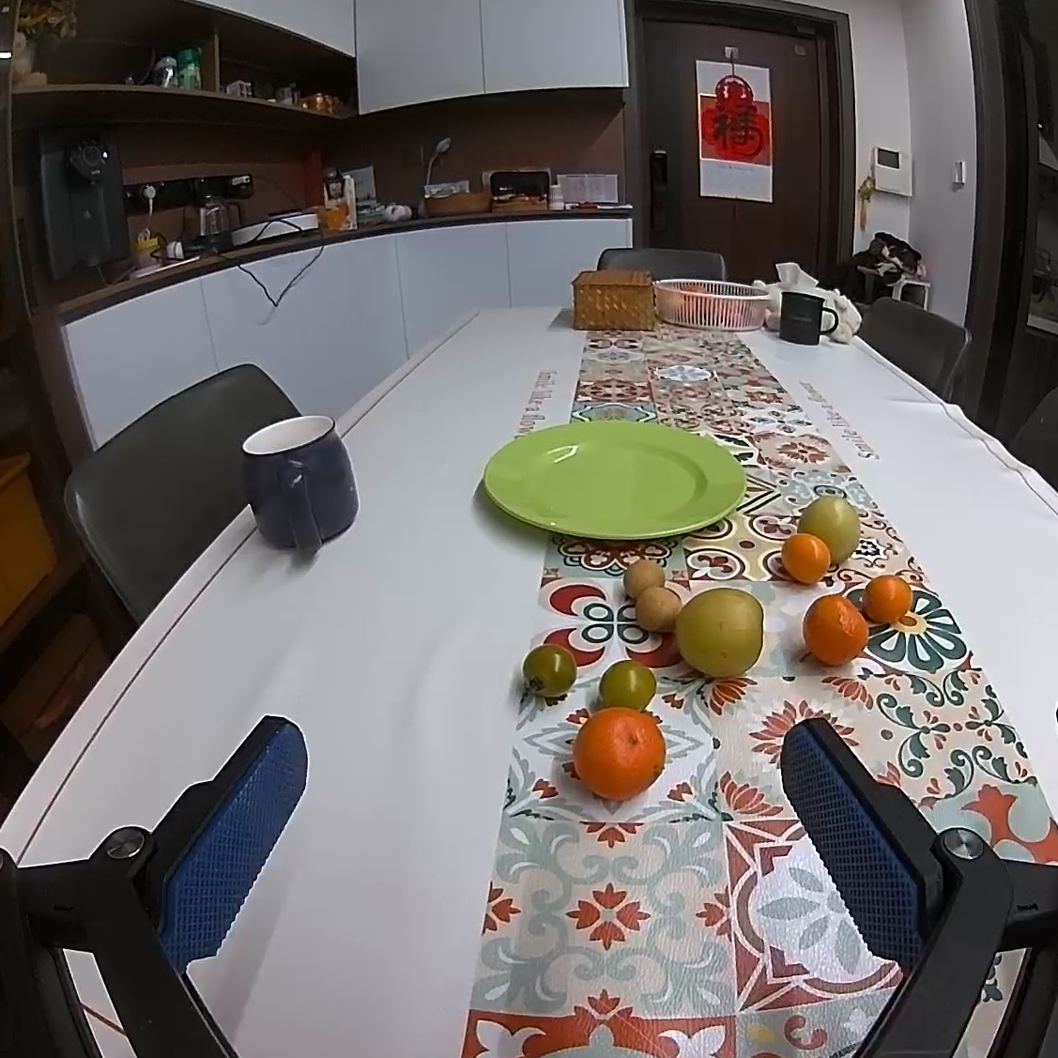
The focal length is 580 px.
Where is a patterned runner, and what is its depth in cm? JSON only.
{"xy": [678, 977], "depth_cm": 17.4}
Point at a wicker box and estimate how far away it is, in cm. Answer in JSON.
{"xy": [605, 299], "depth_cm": 102.6}
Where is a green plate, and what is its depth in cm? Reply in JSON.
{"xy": [584, 477], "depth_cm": 50.8}
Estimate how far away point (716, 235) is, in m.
2.21
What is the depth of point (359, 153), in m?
1.97
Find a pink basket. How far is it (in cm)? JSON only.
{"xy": [688, 303], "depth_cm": 106.3}
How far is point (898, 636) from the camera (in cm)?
32.0
